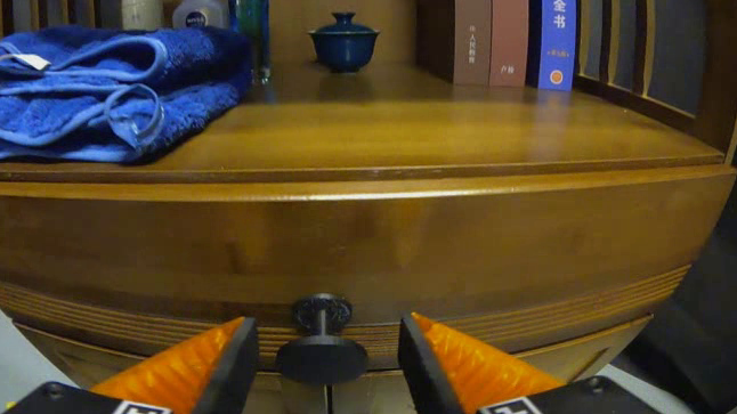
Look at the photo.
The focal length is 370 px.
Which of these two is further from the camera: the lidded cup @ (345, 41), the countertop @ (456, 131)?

I think the lidded cup.

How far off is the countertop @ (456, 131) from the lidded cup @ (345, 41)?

I'd say 20.3cm.

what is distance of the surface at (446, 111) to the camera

I'd say 22.1cm.

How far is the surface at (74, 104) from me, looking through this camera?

I'd say 13.0cm.

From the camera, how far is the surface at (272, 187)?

13.6cm, roughly.

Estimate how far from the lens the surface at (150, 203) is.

It's about 12.5cm away.

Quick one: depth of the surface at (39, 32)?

16.1cm or so.

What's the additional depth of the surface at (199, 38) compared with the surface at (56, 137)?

Roughly 5.3cm.

